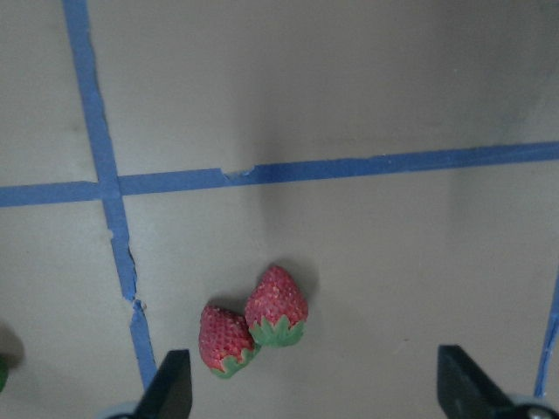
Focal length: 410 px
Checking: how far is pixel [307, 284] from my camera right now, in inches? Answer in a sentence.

Measured from the camera, pixel [307, 284] is 8.7 in away.

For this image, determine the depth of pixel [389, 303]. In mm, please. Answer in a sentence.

The distance from the camera to pixel [389, 303] is 228 mm.

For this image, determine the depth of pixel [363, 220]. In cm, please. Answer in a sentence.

From the lens, pixel [363, 220] is about 21.0 cm away.

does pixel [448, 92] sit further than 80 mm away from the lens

yes

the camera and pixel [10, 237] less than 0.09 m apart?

no

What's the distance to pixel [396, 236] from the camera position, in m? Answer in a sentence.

Relative to the camera, pixel [396, 236] sits at a depth of 0.214 m.

